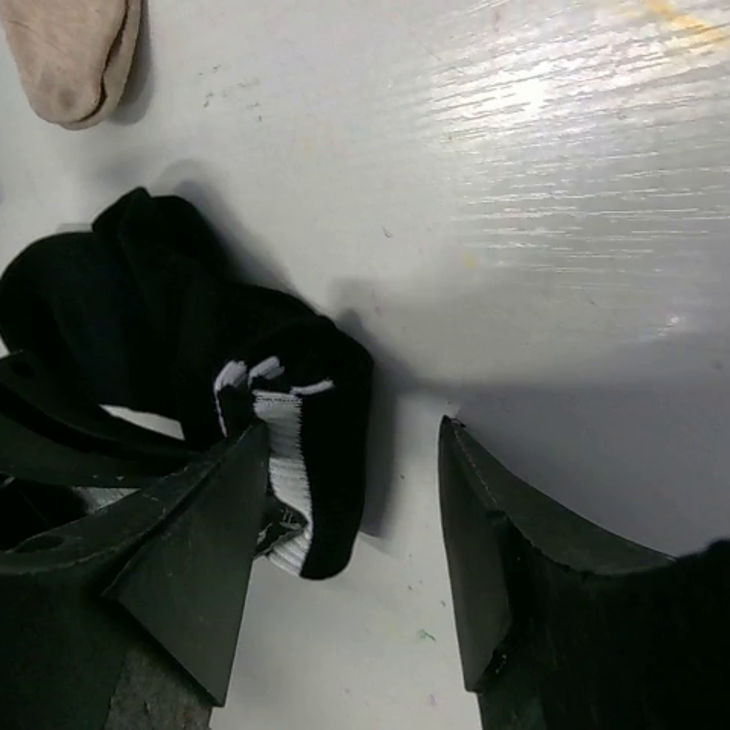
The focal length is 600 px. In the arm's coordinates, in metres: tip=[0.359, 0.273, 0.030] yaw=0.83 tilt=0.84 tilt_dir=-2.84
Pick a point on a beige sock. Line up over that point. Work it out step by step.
Beige sock: pixel (64, 41)
Spot straight below the gripper: (398, 409)
Error right in the image: about -0.135 m
Error up in the image: about 0.089 m
Image right, in the arm's axes = (cos(yaw), sin(yaw)) = (cos(0.83), sin(0.83)) = (0.675, 0.738)
Image up, in the arm's axes = (-sin(yaw), cos(yaw)) = (-0.738, 0.675)
Move = error right * image right + error up * image up = -0.135 * (0.675, 0.738) + 0.089 * (-0.738, 0.675) = (-0.157, -0.040) m
Target = tip + move = (0.359, 0.273) + (-0.157, -0.040) = (0.202, 0.233) m
Length of the move = sqrt((-0.157)^2 + (-0.040)^2) = 0.162 m
Lined up before the move (within 0.02 m)? 0.162 >= 0.02, so no
